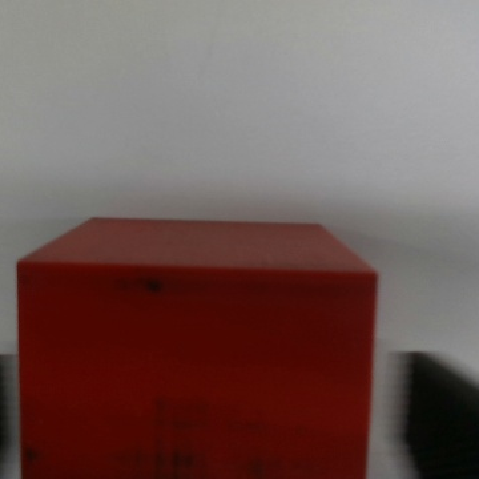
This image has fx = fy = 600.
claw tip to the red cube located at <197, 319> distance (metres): 0.04
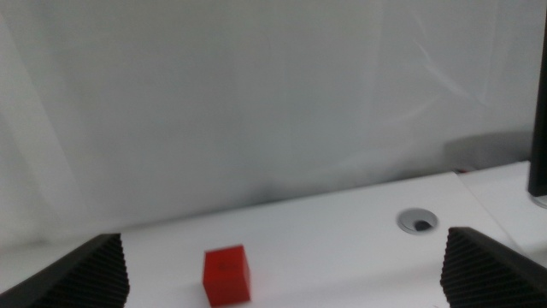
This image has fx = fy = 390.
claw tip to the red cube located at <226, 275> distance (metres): 0.36
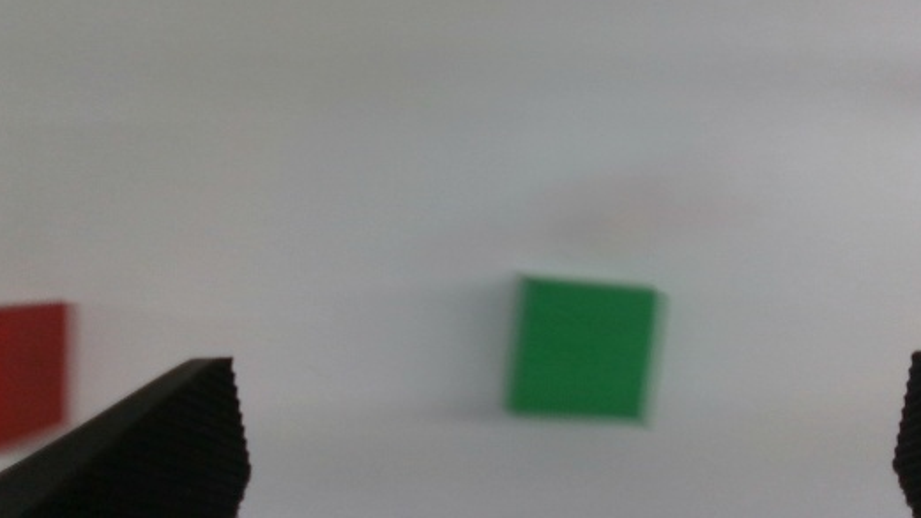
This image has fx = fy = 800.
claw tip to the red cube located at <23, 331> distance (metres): 0.25
